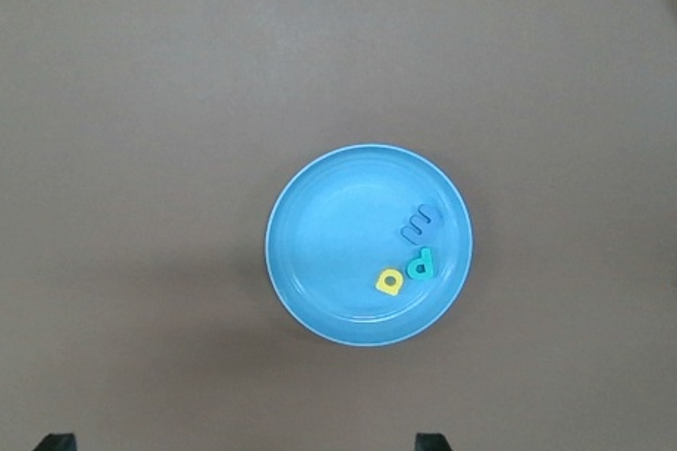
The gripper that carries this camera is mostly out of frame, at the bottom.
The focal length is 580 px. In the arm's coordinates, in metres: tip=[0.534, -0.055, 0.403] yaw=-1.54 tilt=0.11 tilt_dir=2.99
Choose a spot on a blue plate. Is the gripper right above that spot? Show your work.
Blue plate: pixel (359, 215)
Where the gripper would land: (281, 213)
Offset right in the image ≈ 0.077 m
Offset up in the image ≈ -0.005 m
Image right, in the arm's axes = (cos(yaw), sin(yaw)) = (cos(-1.54), sin(-1.54)) = (0.031, -1.000)
Image up, in the arm's axes = (-sin(yaw), cos(yaw)) = (1.000, 0.031)
Move = offset right × image right + offset up × image up = 0.077 × (0.031, -1.000) + (-0.005) × (1.000, 0.031) = (-0.003, -0.077) m
New position = tip + move = (0.534, -0.055) + (-0.003, -0.077) = (0.531, -0.132) m
Length of the move = √((-0.003)² + (-0.077)²) = 0.077 m
Lined up (within 0.02 m)? 0.077 ≥ 0.02, so no
